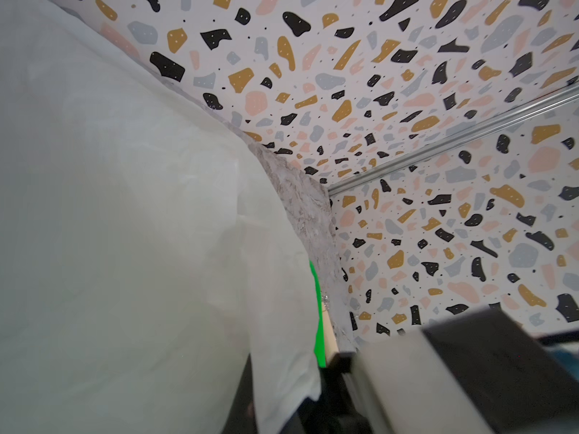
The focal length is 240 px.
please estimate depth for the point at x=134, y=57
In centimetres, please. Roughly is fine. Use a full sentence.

The camera sees the point at x=134, y=57 at a depth of 38cm.

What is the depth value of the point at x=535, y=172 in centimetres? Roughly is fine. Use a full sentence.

The camera's distance to the point at x=535, y=172 comes out to 69cm.

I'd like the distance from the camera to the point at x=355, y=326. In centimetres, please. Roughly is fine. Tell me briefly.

The scene depth at the point at x=355, y=326 is 83cm.

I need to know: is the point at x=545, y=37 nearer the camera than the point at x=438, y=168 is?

Yes.

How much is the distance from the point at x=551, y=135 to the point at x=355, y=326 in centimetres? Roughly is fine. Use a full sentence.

A string stretched from the point at x=551, y=135 to the point at x=355, y=326 would measure 70cm.

